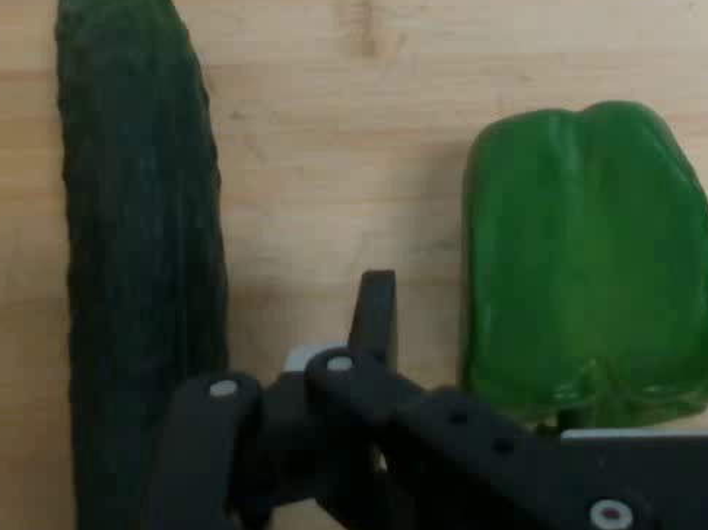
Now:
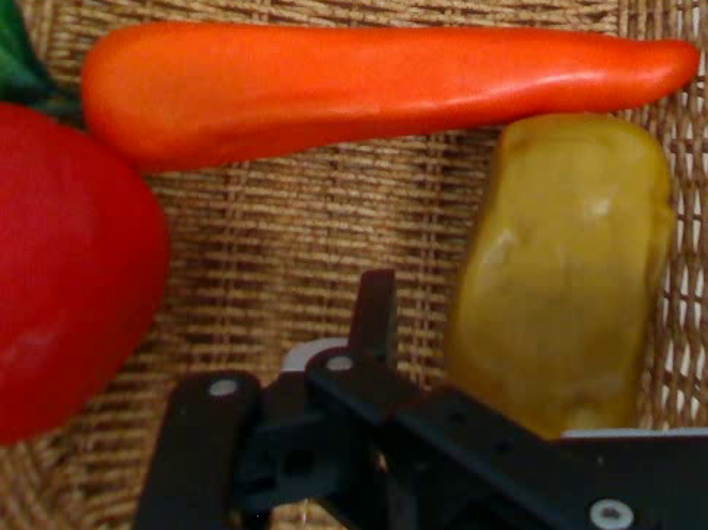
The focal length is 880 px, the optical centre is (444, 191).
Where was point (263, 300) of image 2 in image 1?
out of view
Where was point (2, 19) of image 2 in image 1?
out of view
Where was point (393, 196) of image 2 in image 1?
out of view
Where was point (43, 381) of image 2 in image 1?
out of view
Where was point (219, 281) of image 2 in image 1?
out of view
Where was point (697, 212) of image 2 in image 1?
out of view
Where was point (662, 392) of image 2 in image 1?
out of view
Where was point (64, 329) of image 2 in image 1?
out of view
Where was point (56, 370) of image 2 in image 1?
out of view
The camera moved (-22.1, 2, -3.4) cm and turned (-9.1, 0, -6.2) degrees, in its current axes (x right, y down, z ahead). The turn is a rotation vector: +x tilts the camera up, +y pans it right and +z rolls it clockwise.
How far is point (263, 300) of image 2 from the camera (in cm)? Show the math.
In image 1: out of view, so can't triangulate
Depth by eye ≈ 26.2 cm
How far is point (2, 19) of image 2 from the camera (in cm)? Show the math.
In image 1: out of view, so can't triangulate
Depth by eye ≈ 23.7 cm
